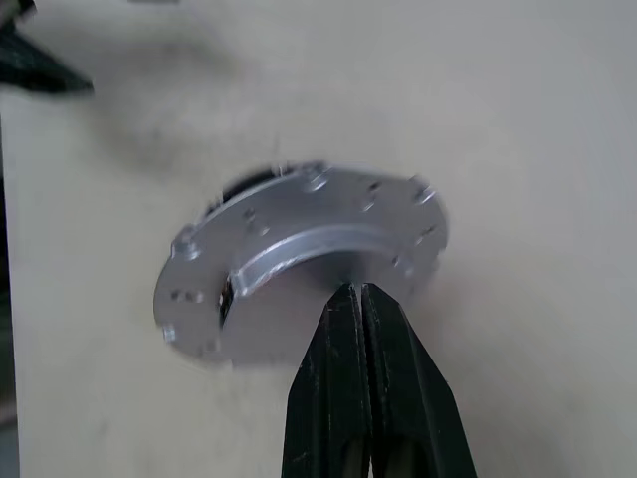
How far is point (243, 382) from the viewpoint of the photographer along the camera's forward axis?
181mm

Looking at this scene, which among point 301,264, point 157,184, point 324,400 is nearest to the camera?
point 324,400

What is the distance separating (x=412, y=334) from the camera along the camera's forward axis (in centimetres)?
7.7

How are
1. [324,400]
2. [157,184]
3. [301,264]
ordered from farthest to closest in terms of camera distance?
[157,184]
[301,264]
[324,400]

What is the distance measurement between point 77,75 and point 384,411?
0.185m

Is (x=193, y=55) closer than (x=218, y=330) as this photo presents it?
No

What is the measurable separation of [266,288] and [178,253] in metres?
0.023

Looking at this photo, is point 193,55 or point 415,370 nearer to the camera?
point 415,370

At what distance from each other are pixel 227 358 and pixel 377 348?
0.193 feet

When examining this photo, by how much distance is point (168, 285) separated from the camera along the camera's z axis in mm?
98

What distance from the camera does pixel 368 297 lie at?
0.087 meters

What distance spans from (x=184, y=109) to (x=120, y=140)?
44 mm

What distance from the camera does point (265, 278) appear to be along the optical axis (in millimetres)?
96

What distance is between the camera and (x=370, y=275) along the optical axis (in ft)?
0.344

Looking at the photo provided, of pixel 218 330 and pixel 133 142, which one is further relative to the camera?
pixel 133 142

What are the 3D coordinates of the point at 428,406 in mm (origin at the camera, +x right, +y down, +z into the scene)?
(18, 27, 62)

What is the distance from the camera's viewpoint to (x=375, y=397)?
0.214 feet

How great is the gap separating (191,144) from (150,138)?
26mm

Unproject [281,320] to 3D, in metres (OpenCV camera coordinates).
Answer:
(-0.008, 0.022, 0.105)

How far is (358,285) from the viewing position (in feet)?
0.345

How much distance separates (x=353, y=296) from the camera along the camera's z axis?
89 mm

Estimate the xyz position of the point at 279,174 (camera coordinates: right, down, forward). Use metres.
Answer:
(-0.008, -0.015, 0.094)
